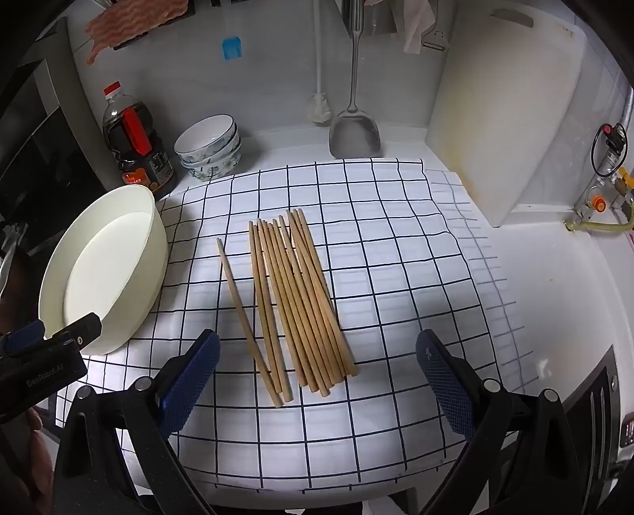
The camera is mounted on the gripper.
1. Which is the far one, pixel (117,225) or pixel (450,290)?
pixel (117,225)
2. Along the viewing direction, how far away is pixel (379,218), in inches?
13.5 inches
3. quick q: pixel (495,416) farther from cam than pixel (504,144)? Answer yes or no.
no
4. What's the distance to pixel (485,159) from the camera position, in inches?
12.1 inches
